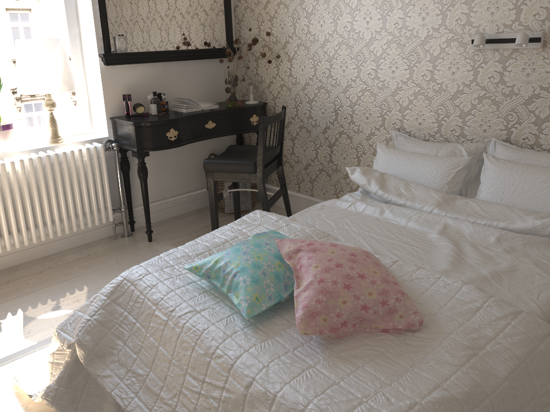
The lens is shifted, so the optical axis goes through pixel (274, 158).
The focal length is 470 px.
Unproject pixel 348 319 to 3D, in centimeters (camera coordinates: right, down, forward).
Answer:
(20, 43, 125)

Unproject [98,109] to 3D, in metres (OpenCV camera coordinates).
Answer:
(-1.21, -0.34, 3.24)

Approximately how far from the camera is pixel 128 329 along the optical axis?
1571 millimetres

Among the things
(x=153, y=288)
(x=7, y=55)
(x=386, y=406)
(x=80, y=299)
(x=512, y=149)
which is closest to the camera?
(x=386, y=406)

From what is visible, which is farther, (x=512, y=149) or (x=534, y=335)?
(x=512, y=149)

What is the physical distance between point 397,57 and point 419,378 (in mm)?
2002

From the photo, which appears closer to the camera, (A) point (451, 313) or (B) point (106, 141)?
(A) point (451, 313)

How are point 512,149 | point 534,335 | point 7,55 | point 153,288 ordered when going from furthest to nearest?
point 7,55
point 512,149
point 153,288
point 534,335

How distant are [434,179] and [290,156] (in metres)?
1.42

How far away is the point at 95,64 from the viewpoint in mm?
3135

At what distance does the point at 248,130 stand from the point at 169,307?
2116mm

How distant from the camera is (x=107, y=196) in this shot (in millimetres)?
3091

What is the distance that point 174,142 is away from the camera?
3.06 m

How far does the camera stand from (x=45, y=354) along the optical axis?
205 cm

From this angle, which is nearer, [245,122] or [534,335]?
[534,335]

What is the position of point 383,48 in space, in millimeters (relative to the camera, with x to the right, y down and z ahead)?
(639, -646, 2784)

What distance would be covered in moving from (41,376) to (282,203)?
218 centimetres

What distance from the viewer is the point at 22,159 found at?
2.72m

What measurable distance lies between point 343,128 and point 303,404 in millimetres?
2248

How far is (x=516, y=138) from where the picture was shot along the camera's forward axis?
91.4 inches

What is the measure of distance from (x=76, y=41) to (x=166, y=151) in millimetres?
966

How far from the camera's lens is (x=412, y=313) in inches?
50.0

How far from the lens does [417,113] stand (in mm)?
2701
